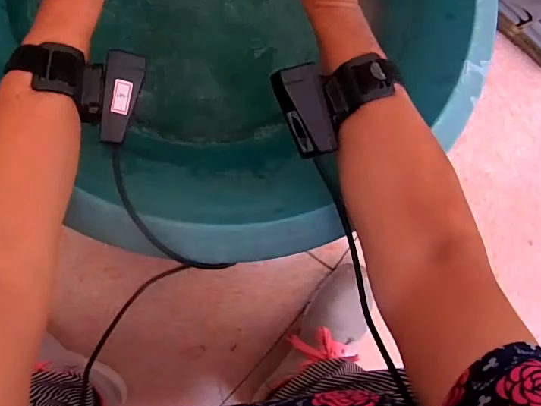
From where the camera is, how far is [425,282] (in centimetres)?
30.4

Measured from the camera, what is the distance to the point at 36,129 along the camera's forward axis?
0.258 m

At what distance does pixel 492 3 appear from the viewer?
39.7cm

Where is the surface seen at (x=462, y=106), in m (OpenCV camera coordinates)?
(0.183, -0.084, 0.405)

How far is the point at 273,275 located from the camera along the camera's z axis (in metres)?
0.589

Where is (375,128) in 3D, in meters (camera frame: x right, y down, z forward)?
(0.080, -0.054, 0.341)

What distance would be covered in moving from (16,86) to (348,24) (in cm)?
25.0

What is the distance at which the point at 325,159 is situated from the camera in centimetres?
36.2

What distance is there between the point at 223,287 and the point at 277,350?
0.124 meters

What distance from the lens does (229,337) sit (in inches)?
23.24

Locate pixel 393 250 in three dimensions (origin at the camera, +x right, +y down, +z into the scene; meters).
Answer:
(0.090, 0.035, 0.327)

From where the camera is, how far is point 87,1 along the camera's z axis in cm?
29.0

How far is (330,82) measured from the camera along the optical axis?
1.148 ft

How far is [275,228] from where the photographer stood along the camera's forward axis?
1.226 feet

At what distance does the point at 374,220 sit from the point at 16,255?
0.244 meters
